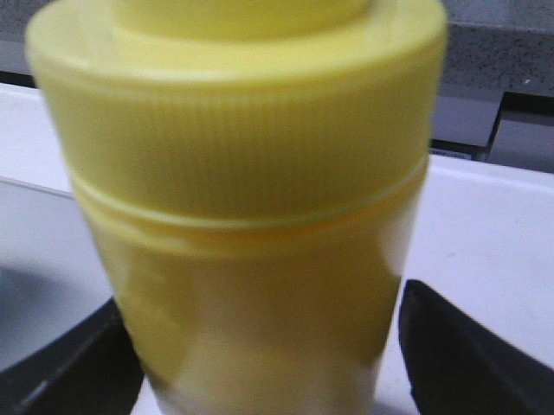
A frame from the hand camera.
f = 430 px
1. What's the camera's distance to the spot at <376, 166>? A rough figure will do.
About 0.08 m.
2. From where this photo was taken, how far away is the seasoning bottle located at <252, 173>? A rough figure will do.
About 0.07 m from the camera.
3. what depth is the spot at <292, 225> at
A rough figure will do.
Roughly 0.07 m.
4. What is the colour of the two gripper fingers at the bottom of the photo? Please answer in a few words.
Black or dark grey
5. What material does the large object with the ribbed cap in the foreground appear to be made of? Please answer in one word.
Plastic
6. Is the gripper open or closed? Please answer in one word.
Open
